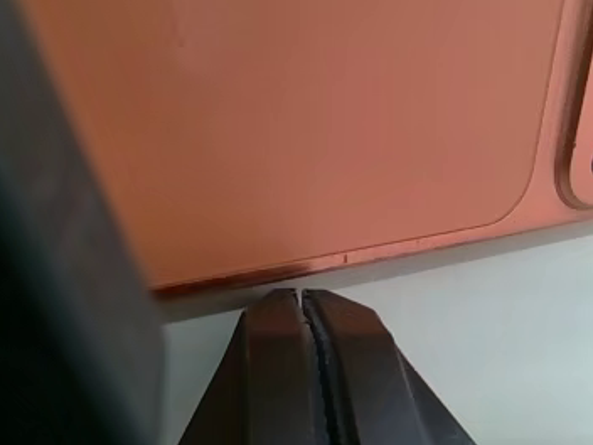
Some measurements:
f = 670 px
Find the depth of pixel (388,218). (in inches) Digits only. 3.6
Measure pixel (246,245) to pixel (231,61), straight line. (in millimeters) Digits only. 24
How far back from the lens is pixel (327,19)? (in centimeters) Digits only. 7.5
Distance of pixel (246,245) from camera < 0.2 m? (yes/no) Yes
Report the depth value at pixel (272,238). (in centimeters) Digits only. 8.6
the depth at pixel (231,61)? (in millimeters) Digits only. 73
